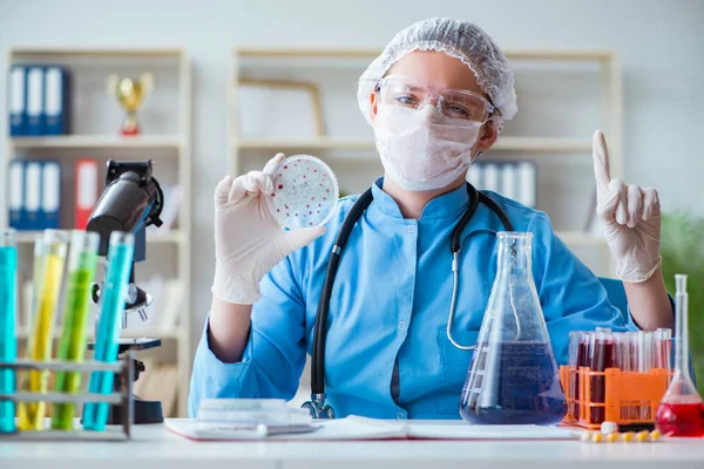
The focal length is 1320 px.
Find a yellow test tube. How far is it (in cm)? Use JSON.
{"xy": [44, 321], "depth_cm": 133.5}
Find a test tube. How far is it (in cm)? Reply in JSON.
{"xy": [75, 319], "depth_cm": 131.9}
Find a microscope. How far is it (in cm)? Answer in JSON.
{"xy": [133, 218], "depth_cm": 147.8}
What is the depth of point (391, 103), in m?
1.89
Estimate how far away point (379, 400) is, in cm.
177.8
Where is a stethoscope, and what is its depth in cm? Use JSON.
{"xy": [330, 277], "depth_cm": 181.1}
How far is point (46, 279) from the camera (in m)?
1.33
